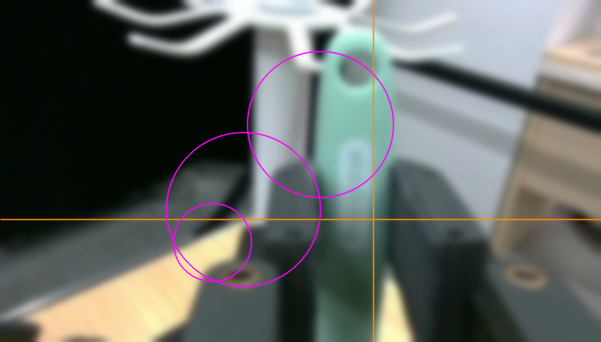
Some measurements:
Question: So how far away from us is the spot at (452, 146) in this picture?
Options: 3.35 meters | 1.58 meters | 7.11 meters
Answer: 1.58 meters

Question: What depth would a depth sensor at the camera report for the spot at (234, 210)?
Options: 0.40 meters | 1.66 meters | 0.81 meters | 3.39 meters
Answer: 1.66 meters

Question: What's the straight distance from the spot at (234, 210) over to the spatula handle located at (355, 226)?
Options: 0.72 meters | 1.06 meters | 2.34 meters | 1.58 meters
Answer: 1.58 meters

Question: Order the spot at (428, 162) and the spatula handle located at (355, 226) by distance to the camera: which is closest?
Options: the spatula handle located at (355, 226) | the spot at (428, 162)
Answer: the spatula handle located at (355, 226)

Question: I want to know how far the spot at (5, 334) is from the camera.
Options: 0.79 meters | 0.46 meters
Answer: 0.46 meters

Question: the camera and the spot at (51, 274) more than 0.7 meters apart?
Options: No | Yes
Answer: Yes

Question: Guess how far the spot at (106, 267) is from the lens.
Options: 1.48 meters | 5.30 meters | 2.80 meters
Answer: 1.48 meters

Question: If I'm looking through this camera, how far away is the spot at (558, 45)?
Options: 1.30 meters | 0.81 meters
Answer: 1.30 meters

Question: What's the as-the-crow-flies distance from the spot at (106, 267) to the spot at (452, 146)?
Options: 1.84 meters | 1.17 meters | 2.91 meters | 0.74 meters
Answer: 1.17 meters

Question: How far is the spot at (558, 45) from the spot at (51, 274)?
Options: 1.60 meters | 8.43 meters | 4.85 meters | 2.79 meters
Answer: 1.60 meters

